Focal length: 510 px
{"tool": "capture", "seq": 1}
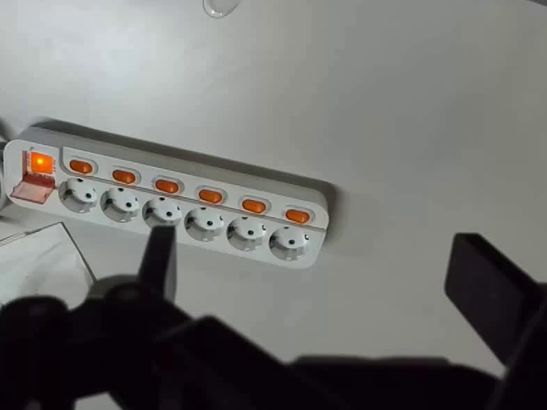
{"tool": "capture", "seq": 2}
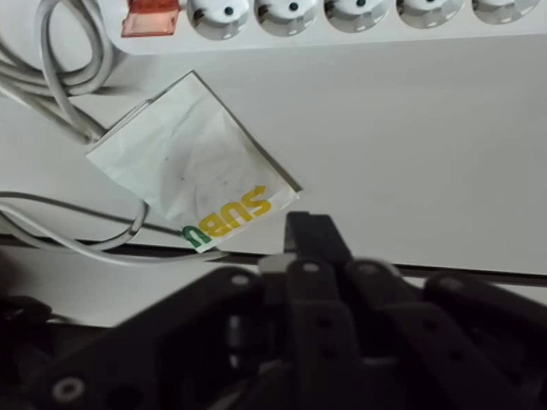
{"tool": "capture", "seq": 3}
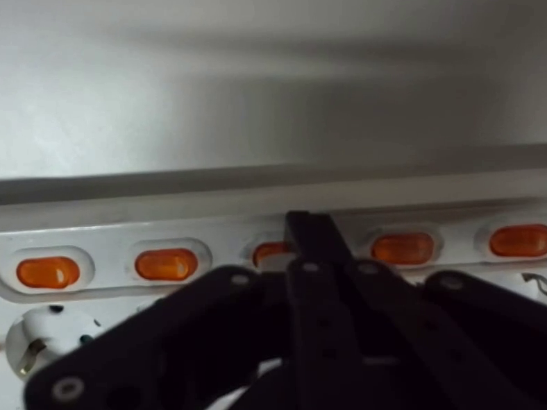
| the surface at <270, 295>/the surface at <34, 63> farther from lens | the surface at <34, 63> |
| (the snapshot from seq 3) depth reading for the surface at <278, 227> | 7.0 inches |
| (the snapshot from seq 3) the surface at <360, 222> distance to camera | 7.1 inches |
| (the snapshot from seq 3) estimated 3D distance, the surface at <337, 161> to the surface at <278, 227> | 1.8 inches |
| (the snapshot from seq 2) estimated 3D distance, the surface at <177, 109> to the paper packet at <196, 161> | 2.0 inches |
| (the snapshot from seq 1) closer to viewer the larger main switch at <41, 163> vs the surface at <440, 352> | the larger main switch at <41, 163> |
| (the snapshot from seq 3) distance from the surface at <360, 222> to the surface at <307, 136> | 1.7 inches |
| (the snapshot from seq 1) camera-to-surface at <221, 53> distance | 17.5 inches |
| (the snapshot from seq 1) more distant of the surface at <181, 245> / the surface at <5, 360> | the surface at <181, 245> |
